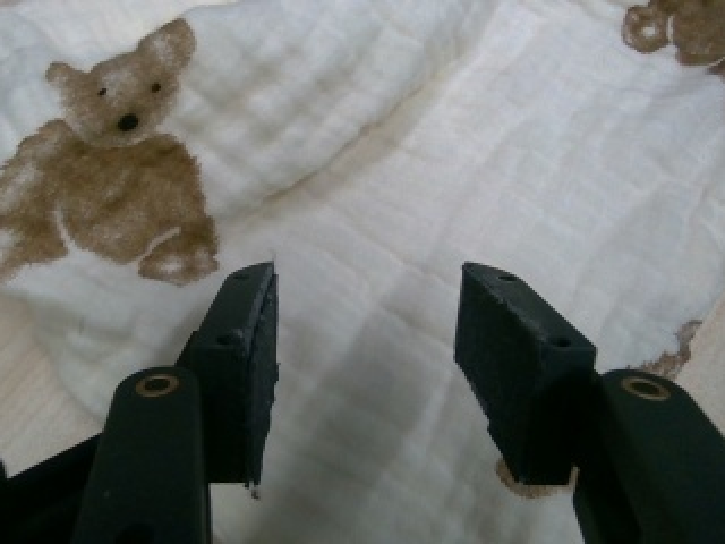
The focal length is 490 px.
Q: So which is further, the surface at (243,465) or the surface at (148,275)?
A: The surface at (148,275).
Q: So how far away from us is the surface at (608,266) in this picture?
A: ~0.145 meters.
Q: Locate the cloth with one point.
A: (379,146)
